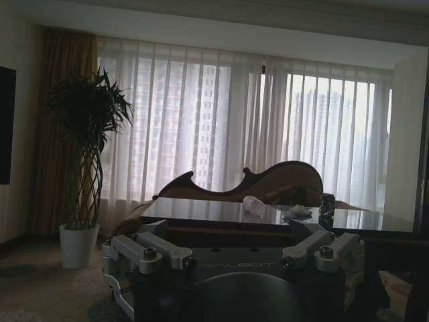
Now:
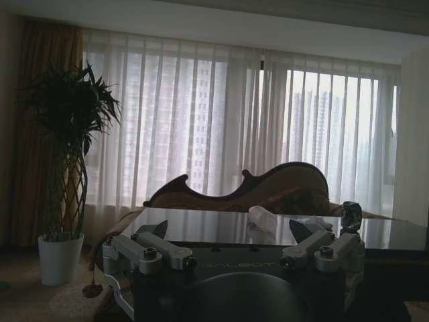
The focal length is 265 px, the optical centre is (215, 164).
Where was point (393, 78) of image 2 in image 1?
[389, 82]
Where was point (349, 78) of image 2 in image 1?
[346, 82]
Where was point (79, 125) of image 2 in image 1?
[96, 126]
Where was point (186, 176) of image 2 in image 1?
[191, 173]
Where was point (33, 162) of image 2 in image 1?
[53, 158]
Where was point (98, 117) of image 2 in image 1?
[113, 119]
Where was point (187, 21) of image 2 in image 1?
[193, 30]
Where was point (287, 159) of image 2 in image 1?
[286, 158]
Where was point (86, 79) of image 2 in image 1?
[102, 84]
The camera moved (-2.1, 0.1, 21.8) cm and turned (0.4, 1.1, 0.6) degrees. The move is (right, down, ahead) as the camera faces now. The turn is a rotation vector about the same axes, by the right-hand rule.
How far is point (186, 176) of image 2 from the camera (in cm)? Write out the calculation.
In image 1: (191, 173)
Lens distortion: small
Corrected for the turn = (191, 173) rotated by (-0.4, -1.1, -0.6) degrees = (186, 175)
Shift in y = 175 - 176 = -1 px, too small to triangulate
Depth by eye ≈ 236.1 cm
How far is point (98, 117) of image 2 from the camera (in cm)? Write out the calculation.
In image 1: (113, 119)
Lens distortion: small
Corrected for the turn = (113, 119) rotated by (-0.4, -1.1, -0.6) degrees = (107, 122)
Shift in x = 107 - 98 = 9 px, too small to triangulate
Depth by eye ≈ 224.1 cm
